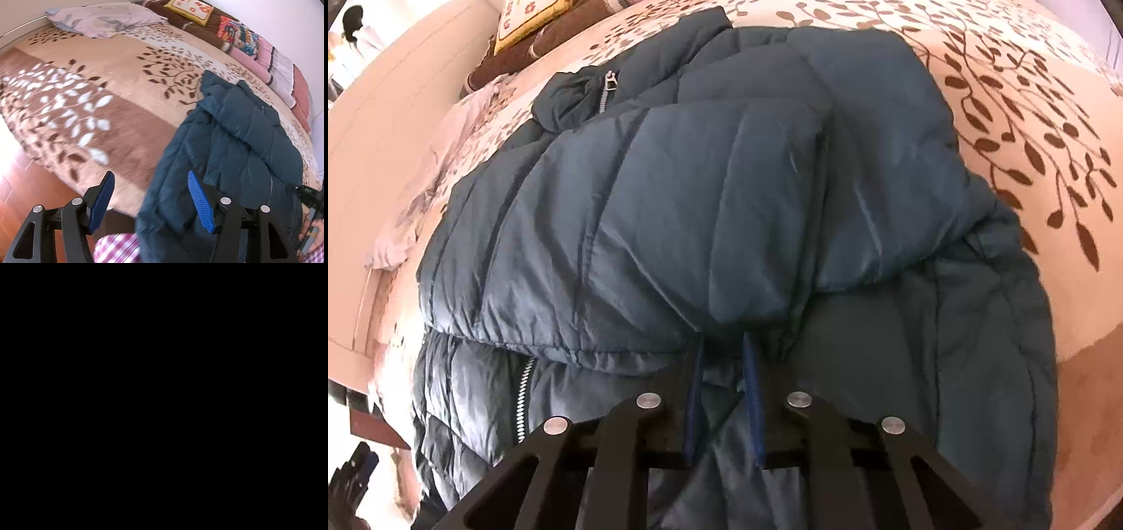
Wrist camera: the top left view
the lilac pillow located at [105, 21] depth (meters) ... 0.423
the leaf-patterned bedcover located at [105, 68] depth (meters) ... 0.316
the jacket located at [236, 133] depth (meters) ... 0.278
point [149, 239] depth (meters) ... 0.135
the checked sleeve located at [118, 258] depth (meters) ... 0.130
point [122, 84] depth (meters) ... 0.301
